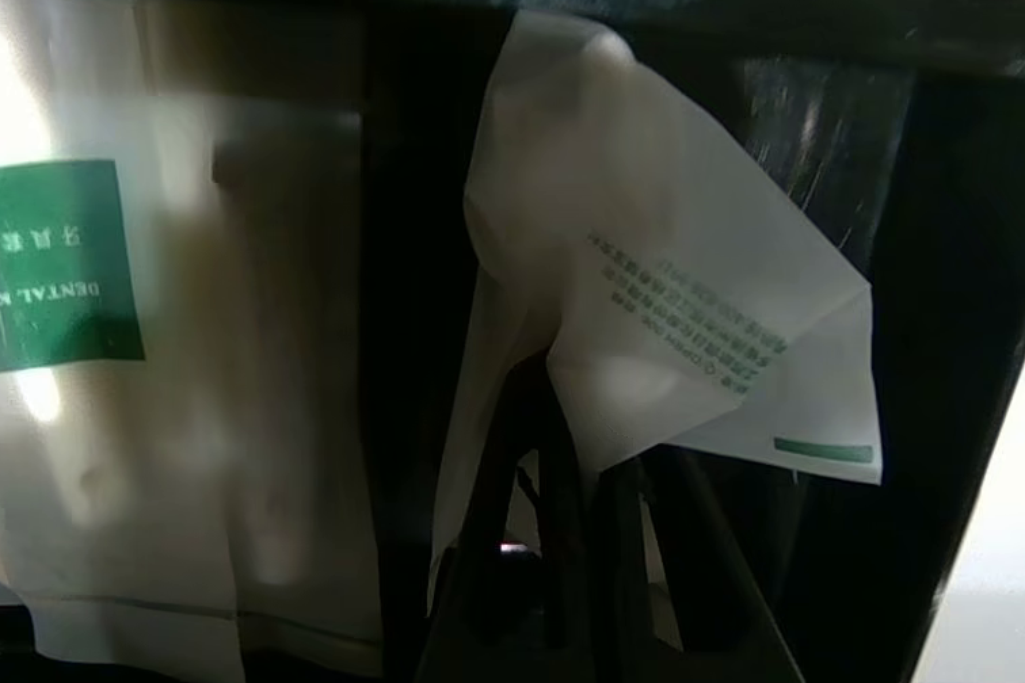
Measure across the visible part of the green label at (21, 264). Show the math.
Physical span ≈ 2.8 cm
Edge pixels: (13, 165), (30, 367)
Apparent span = sqrt((30 - 13)^2 + (367 - 165)^2) = 203 px
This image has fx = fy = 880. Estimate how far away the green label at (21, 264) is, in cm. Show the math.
Depth = focal length * physical span / apparent span = 880 * 2.8 / 203 = 12.1 cm
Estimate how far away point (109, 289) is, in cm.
12.3
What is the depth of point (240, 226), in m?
0.12
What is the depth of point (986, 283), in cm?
11.7
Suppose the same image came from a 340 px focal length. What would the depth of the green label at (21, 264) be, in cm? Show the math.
Depth = focal length * physical span / apparent span = 340 * 2.8 / 203 = 4.7 cm
